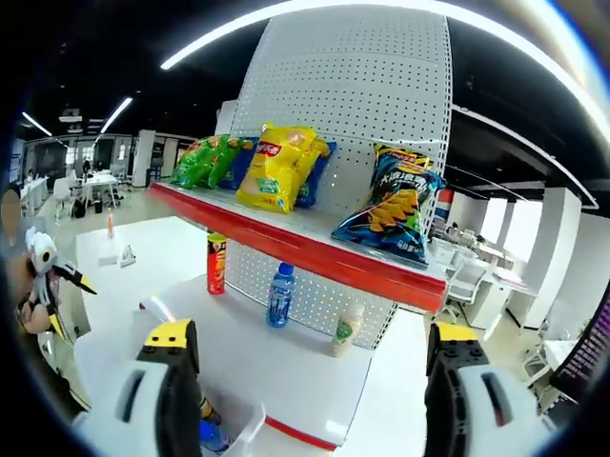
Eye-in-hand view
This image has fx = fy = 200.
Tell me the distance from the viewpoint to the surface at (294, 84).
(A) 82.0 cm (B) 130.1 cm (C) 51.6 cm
(C) 51.6 cm
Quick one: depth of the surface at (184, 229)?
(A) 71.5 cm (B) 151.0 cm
(B) 151.0 cm
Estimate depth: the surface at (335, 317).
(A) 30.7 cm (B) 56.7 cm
(B) 56.7 cm
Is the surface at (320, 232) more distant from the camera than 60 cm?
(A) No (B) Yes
(A) No
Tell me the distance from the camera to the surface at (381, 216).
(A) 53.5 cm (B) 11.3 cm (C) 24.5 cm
(C) 24.5 cm
